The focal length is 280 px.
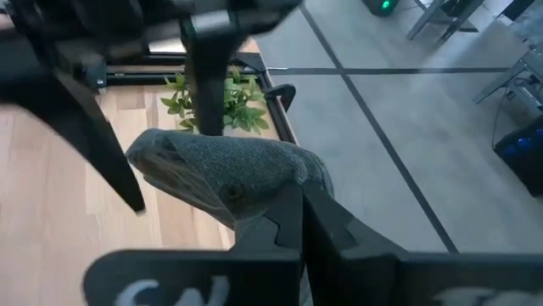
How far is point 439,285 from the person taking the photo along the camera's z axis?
34 mm

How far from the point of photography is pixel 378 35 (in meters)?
2.778

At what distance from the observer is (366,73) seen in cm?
234.1

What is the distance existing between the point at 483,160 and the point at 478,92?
3.236ft

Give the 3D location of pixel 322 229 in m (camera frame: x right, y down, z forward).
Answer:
(0.013, 0.020, 0.070)

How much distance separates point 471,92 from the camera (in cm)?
271.1

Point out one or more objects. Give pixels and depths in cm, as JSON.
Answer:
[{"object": "hat", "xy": [270, 189], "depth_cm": 11.4}]

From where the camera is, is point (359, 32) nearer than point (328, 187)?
No

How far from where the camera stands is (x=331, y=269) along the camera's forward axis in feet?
0.211

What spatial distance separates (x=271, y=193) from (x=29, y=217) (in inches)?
16.07

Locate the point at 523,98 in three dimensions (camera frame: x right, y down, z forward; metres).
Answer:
(2.300, -0.486, 2.465)

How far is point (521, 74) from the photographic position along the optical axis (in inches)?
96.00

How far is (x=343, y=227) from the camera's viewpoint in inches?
2.69

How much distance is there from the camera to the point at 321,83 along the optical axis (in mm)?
2071

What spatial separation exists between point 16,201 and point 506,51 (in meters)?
4.876

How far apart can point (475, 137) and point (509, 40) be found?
2682 mm

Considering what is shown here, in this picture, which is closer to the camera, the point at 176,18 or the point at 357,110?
the point at 176,18

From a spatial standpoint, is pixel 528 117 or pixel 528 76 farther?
pixel 528 117
